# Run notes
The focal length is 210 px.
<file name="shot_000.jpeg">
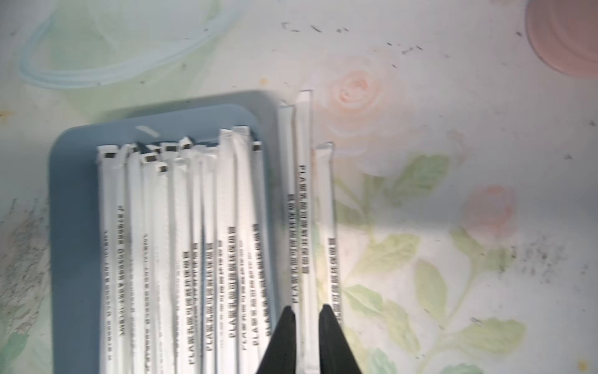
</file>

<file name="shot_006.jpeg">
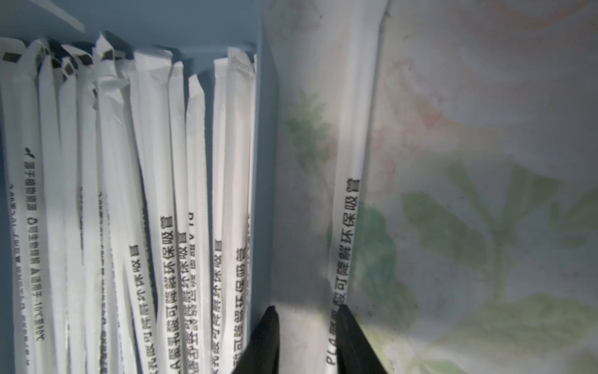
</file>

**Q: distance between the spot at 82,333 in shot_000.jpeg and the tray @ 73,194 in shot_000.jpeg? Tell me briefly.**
Approximately 11.7 cm.

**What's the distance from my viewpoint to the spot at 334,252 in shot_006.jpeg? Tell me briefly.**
About 10.7 cm from the camera.

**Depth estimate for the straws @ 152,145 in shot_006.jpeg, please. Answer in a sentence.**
The depth is 11.0 cm.

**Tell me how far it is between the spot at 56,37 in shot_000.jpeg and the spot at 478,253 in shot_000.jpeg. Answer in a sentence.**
I'd say 48.8 cm.

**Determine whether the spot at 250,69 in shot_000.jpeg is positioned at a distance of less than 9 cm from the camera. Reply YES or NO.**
NO

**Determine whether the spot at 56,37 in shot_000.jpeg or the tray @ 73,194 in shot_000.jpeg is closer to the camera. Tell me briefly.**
Going with the tray @ 73,194 in shot_000.jpeg.

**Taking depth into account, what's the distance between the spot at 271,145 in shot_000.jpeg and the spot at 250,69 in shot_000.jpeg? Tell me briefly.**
Just about 7.8 cm.

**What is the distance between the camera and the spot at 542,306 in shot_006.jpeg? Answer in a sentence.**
It's roughly 9.3 cm from the lens.

